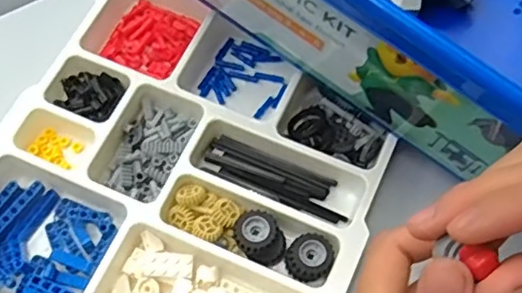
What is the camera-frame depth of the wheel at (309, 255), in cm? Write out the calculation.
Opposite edges: (308, 232), (309, 284)
Physical size across the line of sight ≈ 3.5 cm
Size in pixels = √((309 − 308)² + (284 − 232)²) = 52 px
Focal length ≈ 580 px
Distance from the camera = focal length × physical size ÷ size in pixels = 580 × 3.5 ÷ 52 = 39.0 cm
